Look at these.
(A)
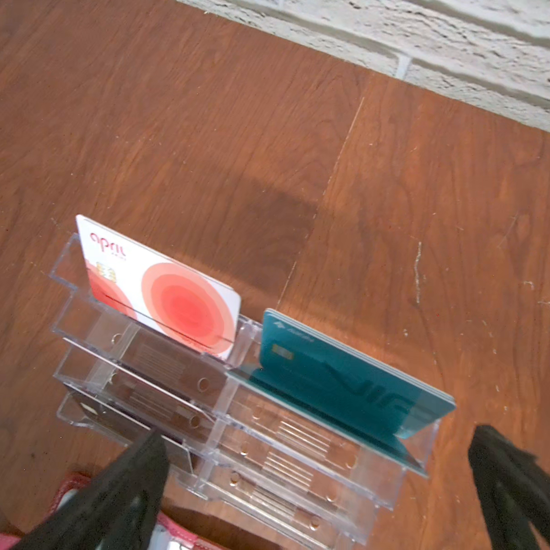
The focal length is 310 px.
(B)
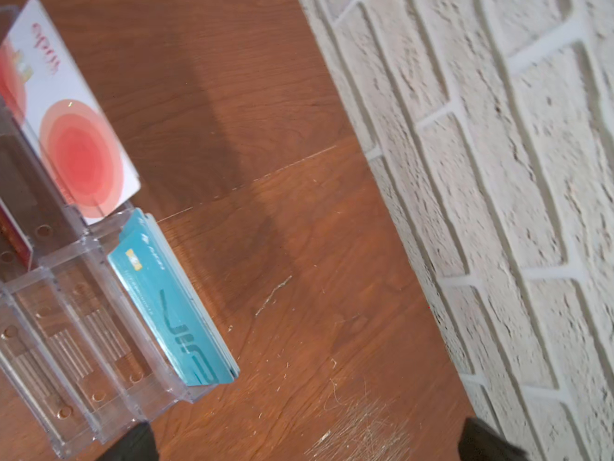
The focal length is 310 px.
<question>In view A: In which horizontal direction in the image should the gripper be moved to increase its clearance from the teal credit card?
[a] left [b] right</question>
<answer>a</answer>
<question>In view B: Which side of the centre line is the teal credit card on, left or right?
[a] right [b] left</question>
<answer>b</answer>
